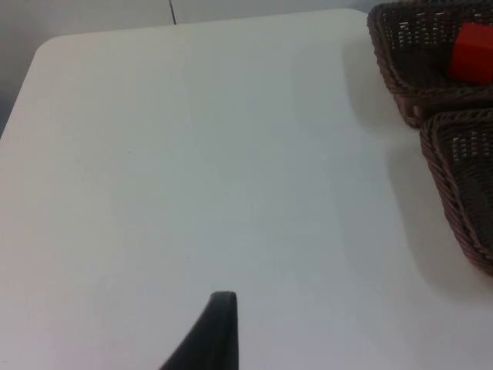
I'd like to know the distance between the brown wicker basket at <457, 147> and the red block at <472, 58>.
13.1 cm
